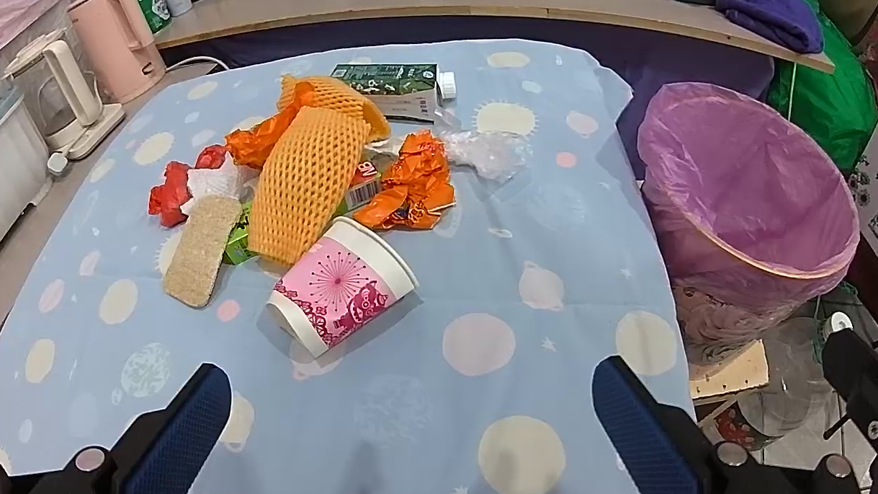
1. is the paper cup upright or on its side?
on its side
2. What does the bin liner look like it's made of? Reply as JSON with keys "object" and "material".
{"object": "bin liner", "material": "plastic"}
3. Figure out whether the pink paper cup at (344, 296) or the green carton at (397, 89) is nearer the camera.
The nearer one is the pink paper cup.
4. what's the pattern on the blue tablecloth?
pale dots and planet shapes
